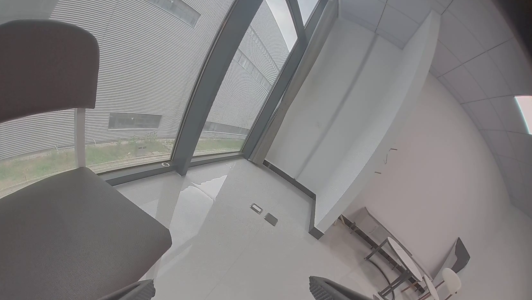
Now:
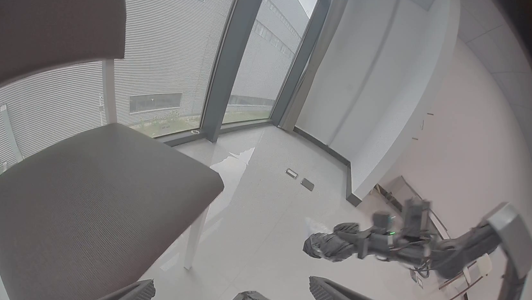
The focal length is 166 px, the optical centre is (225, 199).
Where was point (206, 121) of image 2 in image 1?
[177, 154]
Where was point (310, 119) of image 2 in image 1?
[280, 153]
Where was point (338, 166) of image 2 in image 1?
[305, 199]
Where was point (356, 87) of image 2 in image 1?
[324, 125]
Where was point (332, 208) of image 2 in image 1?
[294, 242]
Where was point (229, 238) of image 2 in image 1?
[189, 274]
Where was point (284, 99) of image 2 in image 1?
[256, 134]
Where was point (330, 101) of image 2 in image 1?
[299, 138]
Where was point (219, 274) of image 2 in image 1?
out of view
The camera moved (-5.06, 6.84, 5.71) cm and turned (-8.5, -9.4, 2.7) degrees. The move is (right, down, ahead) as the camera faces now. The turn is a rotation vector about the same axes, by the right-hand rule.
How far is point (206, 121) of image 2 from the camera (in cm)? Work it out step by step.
In image 1: (177, 154)
Lens distortion: small
Corrected for the turn = (177, 154) rotated by (8.5, 9.4, -2.7) degrees = (201, 130)
Disparity in y = 130 − 121 = 9 px, too small to triangulate
Depth ≈ 128.8 cm
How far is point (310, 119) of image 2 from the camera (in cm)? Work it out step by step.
In image 1: (280, 153)
Lens distortion: too large to triangulate
Depth ≈ 226.8 cm
